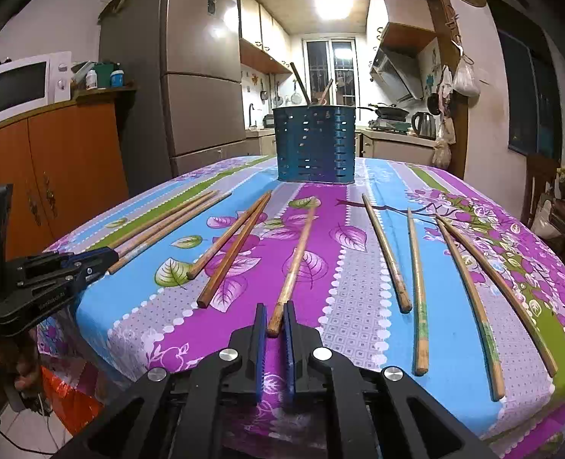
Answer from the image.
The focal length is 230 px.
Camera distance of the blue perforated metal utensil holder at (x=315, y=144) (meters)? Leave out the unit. 0.388
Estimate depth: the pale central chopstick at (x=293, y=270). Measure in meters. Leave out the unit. 0.170
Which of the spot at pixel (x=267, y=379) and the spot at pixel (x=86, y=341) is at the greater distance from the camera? spot at pixel (x=86, y=341)
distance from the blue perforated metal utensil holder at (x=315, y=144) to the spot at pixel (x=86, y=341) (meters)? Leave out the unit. 0.416
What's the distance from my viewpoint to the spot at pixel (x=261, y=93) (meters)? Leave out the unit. 2.847
